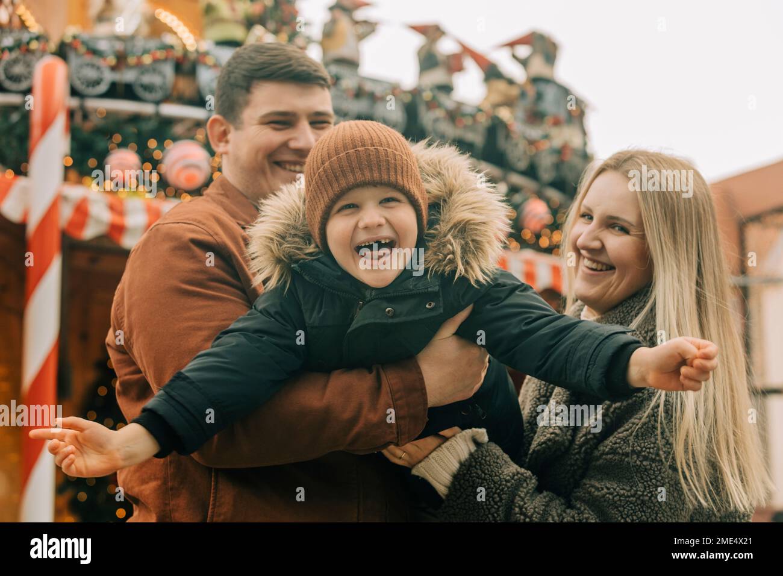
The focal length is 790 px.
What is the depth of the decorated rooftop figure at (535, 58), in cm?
443.4
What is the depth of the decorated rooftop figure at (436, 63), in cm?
419.5
